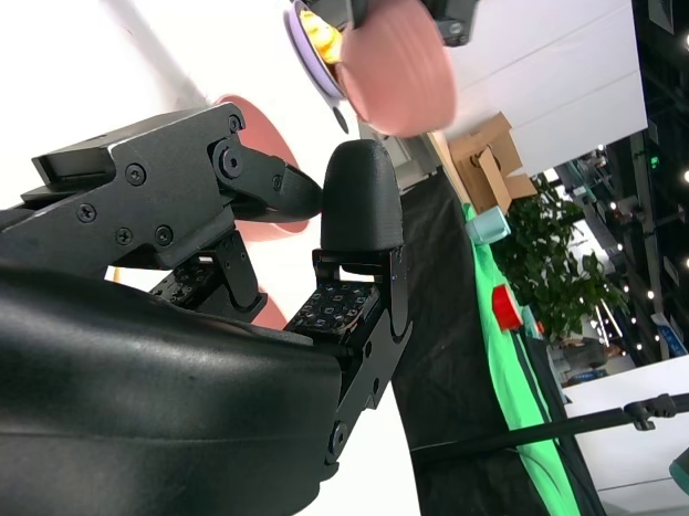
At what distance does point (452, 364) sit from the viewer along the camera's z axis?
0.888 m

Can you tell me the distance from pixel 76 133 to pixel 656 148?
4.560 meters

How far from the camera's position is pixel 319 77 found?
0.724 meters

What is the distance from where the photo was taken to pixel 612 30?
1.805m

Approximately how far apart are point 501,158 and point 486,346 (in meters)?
1.491

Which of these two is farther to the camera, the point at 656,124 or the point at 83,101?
the point at 656,124

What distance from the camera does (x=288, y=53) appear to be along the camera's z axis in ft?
2.226

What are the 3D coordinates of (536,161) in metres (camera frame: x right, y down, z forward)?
(0.992, -0.497, 2.229)

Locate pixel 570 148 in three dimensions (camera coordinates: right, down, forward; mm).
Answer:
(1143, -555, 2183)

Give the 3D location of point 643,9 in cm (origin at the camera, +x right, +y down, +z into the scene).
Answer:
(216.5, -180.6, 310.5)

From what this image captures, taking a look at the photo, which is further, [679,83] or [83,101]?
[679,83]

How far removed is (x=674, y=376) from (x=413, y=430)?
188.5 centimetres

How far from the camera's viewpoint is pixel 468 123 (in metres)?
2.080

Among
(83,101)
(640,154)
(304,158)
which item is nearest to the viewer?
(83,101)

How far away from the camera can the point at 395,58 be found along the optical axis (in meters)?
0.322

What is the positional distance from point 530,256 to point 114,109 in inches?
138.13

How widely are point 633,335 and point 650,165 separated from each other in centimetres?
181.4

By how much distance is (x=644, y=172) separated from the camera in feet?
12.524

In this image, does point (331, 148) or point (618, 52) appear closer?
point (331, 148)

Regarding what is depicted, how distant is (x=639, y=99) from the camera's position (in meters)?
2.017

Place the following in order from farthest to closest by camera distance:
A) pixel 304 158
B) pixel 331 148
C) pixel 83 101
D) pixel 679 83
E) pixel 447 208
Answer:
1. pixel 679 83
2. pixel 447 208
3. pixel 331 148
4. pixel 304 158
5. pixel 83 101

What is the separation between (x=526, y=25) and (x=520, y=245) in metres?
1.983

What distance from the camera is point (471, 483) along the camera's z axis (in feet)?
2.492
